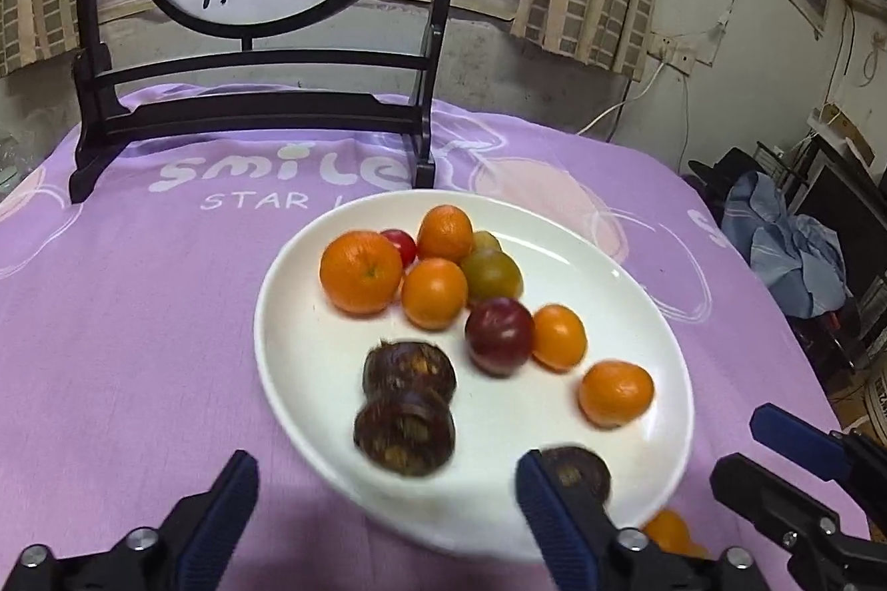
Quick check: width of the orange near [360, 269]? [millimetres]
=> roughly 44 millimetres
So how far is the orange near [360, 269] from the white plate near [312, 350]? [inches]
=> 1.9 inches
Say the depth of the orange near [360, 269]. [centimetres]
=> About 20.7 centimetres from the camera.
